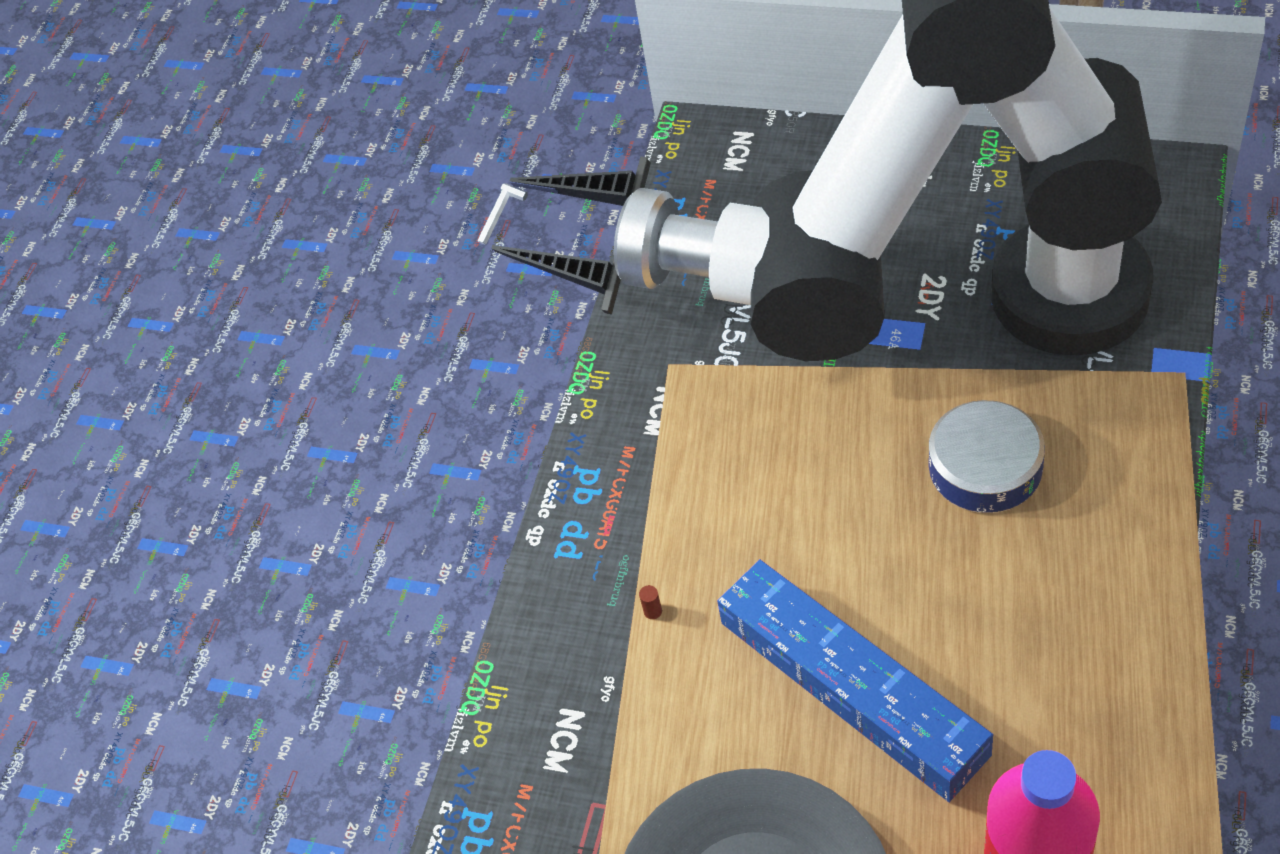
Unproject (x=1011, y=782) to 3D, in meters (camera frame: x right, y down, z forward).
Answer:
(0.218, 0.209, 0.997)

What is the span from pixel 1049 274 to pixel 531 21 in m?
1.463

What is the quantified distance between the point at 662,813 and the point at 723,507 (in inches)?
10.20

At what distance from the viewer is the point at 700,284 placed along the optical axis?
144.4 cm

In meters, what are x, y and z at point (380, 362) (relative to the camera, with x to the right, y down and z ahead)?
(-0.343, -0.085, 2.243)

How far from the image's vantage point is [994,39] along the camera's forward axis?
109.9 cm

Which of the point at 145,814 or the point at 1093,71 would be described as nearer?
the point at 1093,71

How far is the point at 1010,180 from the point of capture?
146.6 centimetres

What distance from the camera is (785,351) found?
4.094 ft

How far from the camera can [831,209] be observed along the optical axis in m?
1.190

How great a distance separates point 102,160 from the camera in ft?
8.359

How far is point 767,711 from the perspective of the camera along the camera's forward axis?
1200 mm

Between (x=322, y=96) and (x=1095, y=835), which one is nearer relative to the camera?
(x=1095, y=835)

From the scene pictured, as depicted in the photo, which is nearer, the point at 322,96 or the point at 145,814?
the point at 145,814

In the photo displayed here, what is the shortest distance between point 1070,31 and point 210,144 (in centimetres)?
151.5

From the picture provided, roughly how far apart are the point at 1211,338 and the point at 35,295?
168.5 centimetres

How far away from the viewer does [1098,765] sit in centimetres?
114.4
